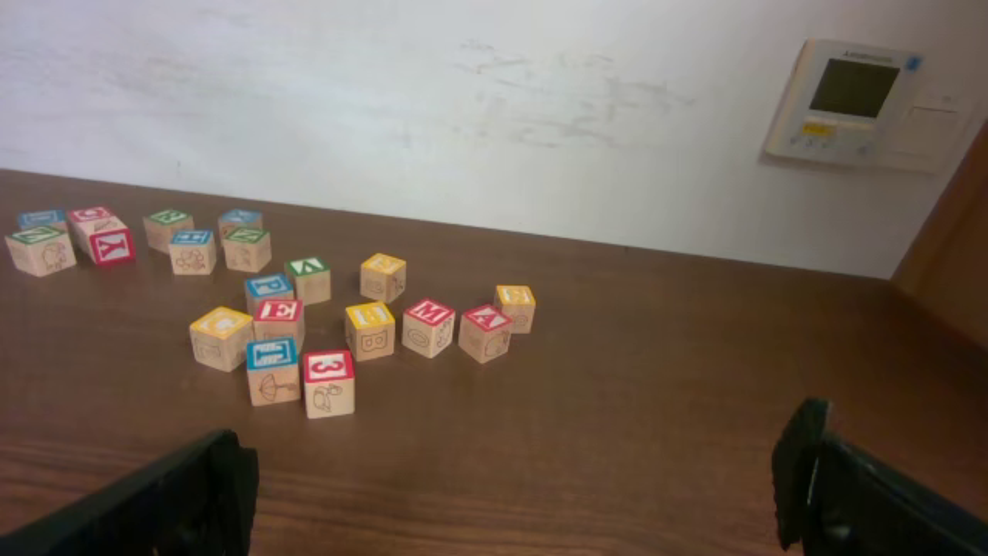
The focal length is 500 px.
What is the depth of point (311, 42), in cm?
52.8
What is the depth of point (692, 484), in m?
0.32
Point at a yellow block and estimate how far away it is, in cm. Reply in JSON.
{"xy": [368, 315], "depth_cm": 38.2}
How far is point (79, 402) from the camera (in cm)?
30.9
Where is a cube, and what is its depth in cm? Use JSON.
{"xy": [328, 365], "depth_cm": 32.5}
